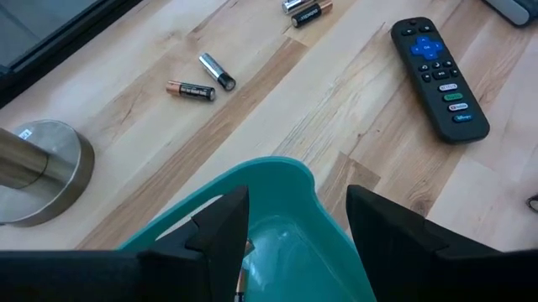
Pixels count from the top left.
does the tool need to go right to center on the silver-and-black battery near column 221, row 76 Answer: no
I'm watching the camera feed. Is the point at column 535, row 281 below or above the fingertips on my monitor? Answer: below
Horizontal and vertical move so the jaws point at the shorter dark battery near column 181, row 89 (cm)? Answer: left 10.0 centimeters, up 2.4 centimeters
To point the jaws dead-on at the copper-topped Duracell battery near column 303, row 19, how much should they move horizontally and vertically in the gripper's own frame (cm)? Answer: right 2.4 centimeters, up 9.3 centimeters
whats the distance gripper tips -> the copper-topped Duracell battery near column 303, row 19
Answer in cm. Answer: 25.3 centimeters
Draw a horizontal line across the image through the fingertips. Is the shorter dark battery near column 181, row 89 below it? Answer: no
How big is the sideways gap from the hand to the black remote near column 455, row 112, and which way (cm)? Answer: right 14.3 centimeters
